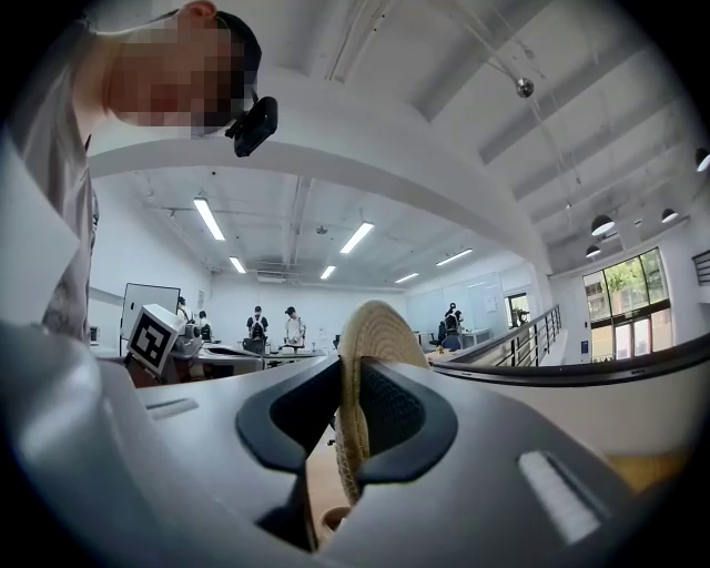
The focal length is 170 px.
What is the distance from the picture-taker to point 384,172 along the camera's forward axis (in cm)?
95.2

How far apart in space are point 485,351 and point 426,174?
150.3 centimetres

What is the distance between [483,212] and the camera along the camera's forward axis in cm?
145.3

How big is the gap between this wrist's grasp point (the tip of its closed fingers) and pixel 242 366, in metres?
0.19

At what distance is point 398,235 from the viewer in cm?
444.3

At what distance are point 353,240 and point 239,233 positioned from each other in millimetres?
2883

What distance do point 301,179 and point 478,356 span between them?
316.9 centimetres

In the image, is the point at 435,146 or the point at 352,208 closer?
the point at 435,146

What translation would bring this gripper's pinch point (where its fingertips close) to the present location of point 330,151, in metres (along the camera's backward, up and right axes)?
(-0.691, 0.757, -0.126)

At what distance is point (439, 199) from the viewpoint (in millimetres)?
1177

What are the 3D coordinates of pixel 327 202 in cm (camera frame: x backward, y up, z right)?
(-310.3, 147.9, -51.4)

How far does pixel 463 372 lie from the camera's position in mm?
647

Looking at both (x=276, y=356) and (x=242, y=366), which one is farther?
(x=276, y=356)

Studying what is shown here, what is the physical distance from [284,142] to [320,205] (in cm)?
259.2

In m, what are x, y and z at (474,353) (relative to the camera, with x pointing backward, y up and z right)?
(-1.024, -0.563, 0.893)

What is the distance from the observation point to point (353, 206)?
330.9 centimetres

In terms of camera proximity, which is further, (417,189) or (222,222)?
(222,222)

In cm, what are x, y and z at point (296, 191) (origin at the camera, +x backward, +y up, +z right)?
(-259.3, 147.5, -97.6)

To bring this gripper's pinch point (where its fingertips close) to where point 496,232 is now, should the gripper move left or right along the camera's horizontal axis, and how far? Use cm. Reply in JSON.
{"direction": "right", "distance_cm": 174.1}

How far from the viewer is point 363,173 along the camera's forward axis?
37.63 inches

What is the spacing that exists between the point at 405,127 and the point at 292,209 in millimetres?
2496

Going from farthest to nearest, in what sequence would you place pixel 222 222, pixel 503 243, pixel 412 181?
pixel 222 222, pixel 503 243, pixel 412 181

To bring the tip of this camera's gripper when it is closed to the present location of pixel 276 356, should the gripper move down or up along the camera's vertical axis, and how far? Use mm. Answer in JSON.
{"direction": "down", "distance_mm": 1295}

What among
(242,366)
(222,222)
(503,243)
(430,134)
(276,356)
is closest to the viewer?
(242,366)

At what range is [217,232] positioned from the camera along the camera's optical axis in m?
2.54

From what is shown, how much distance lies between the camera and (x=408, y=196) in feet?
3.83

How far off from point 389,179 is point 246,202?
2954 mm
